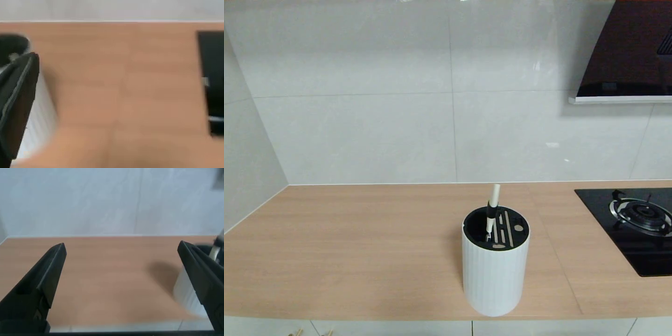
Order the point at (46, 72) and the holder at (42, 122) by distance to the camera: which is closest?
[1] the point at (46, 72) [2] the holder at (42, 122)
[2]
What distance separates the point at (208, 129) from the camera?
[1] 25.1 cm [2] 11.5 cm [3] 54.7 cm
[3]
closer one? the point at (115, 33) / the point at (182, 115)
[1] the point at (115, 33) [2] the point at (182, 115)
[2]
the point at (216, 71) further from lens than the point at (184, 7)
[1] Yes [2] No
[2]
what is distance of the point at (175, 106) to the camera
[1] 60.3 cm [2] 41.0 cm [3] 27.8 cm
[1]
Report the point-to-point distance between the holder at (42, 122) and the point at (175, 106).
[1] 52.7 cm [2] 28.5 cm
[2]
